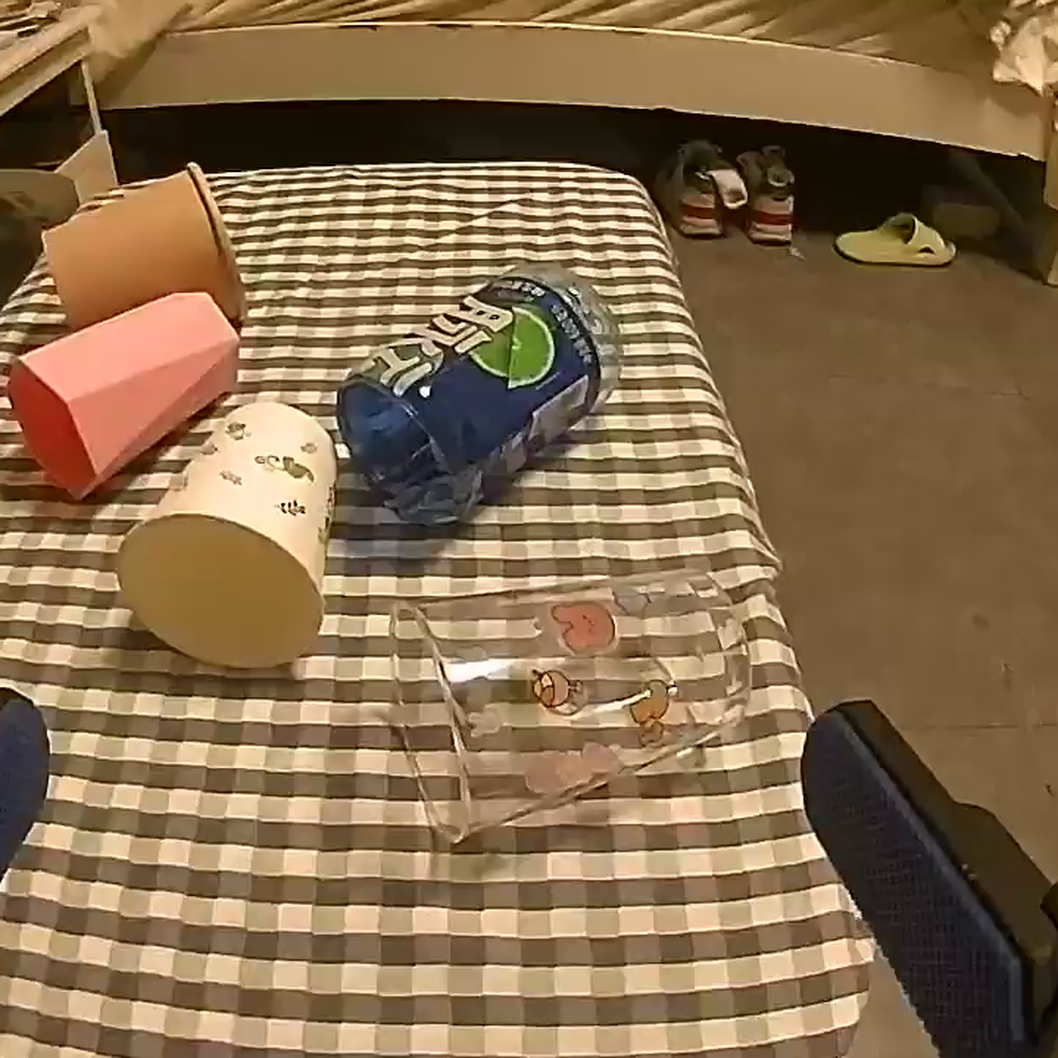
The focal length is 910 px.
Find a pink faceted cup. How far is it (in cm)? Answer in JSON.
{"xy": [122, 392], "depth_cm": 36.2}
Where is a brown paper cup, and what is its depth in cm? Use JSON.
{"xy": [137, 252], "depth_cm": 41.5}
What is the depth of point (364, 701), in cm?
30.1
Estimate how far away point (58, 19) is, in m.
1.274
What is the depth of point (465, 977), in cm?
22.5
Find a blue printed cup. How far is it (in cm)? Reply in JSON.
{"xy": [483, 392], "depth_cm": 33.6}
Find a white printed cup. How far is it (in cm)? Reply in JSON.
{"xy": [233, 531], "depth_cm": 27.7}
